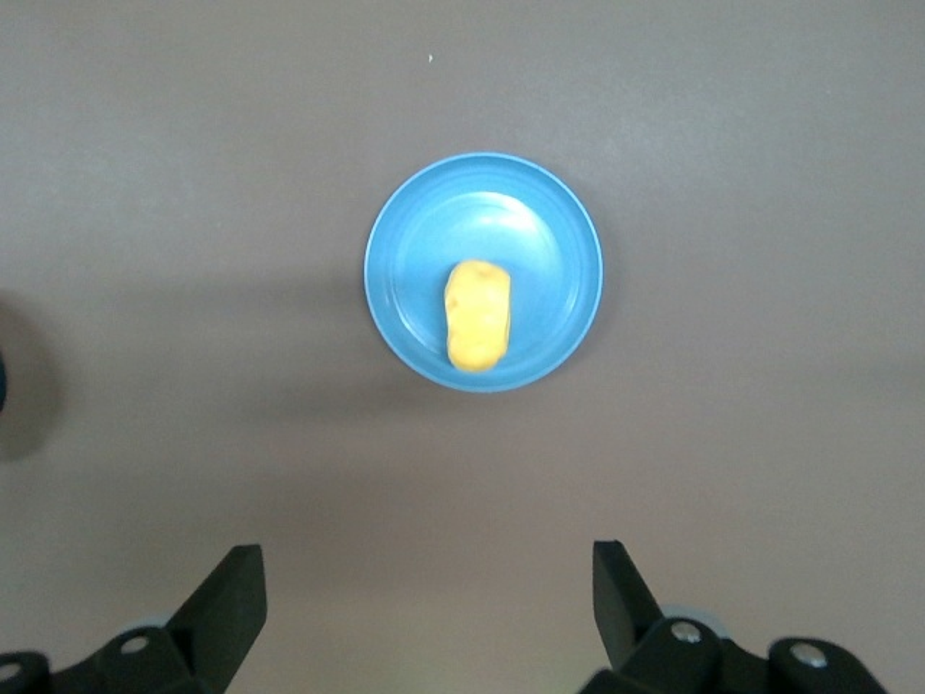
(1) How far does the arm still need to advance before the fingertips are even with the plate at (486, 206)?
Solution: 32.1cm
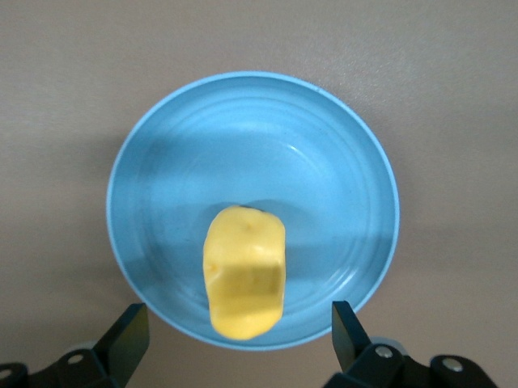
(2) How far does the arm still need to advance before the fingertips are even with the plate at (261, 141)?
Solution: 6.3cm
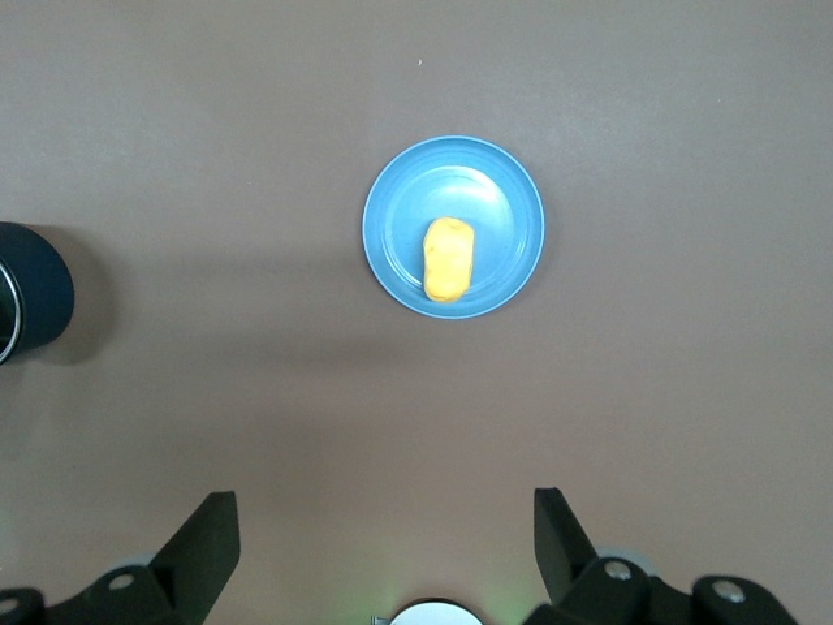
(3) How far does the arm still need to advance before the fingertips are even with the plate at (466, 179)?
Solution: 40.8cm
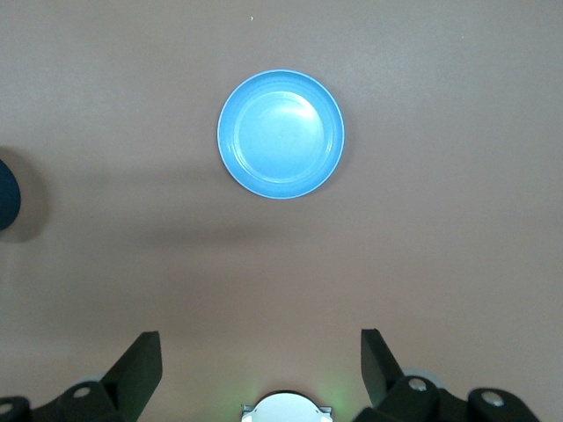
(4) How far does the arm still need to advance before the fingertips are even with the plate at (280, 129)?
Solution: 39.8cm
